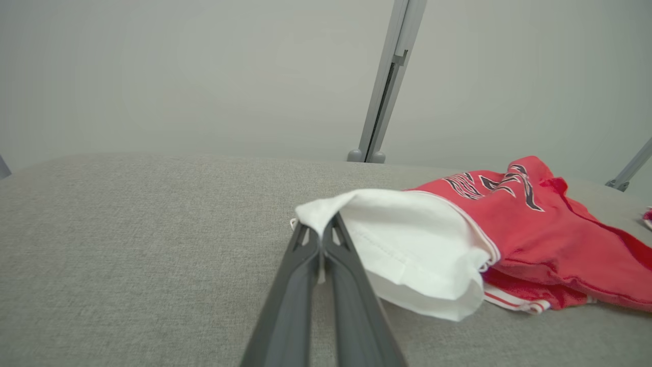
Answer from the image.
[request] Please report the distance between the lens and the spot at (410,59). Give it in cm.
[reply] 58.6
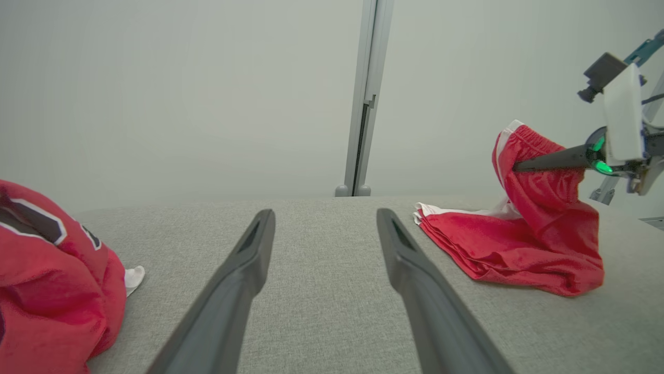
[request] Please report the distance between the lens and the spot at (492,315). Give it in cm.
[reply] 23.1
